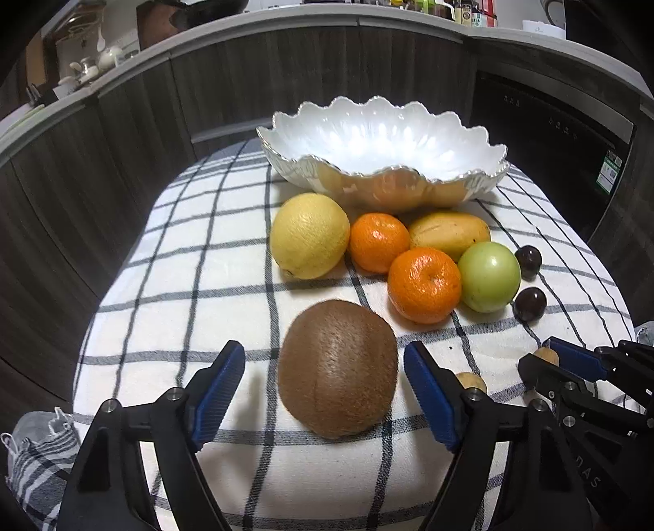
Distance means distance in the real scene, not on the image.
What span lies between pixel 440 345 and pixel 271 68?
32.60 inches

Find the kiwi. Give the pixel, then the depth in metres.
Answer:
(339, 369), 0.091 metres

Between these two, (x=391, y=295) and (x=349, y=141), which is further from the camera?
(x=349, y=141)

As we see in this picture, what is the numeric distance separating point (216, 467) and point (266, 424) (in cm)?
4.1

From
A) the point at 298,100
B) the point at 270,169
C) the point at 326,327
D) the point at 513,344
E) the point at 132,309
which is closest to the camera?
the point at 326,327

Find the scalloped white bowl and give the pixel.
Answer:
[382,143]

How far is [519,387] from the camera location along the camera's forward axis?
11.4 cm

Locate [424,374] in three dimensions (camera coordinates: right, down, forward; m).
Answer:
(0.040, 0.038, 0.089)

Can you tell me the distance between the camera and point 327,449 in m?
0.107

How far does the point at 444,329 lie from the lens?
0.150 m

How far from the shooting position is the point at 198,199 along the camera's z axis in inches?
10.86

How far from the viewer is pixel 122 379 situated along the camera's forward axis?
129 mm

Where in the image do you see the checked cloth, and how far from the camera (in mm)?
(171, 294), 179 mm

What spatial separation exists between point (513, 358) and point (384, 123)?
0.359 meters

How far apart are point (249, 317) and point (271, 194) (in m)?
0.157

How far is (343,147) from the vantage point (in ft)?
1.071

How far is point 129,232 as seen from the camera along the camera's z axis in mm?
831

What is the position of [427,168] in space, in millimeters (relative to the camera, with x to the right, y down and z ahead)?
(133, -141, 284)

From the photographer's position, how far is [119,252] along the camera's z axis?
77.0cm

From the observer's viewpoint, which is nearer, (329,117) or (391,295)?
(391,295)
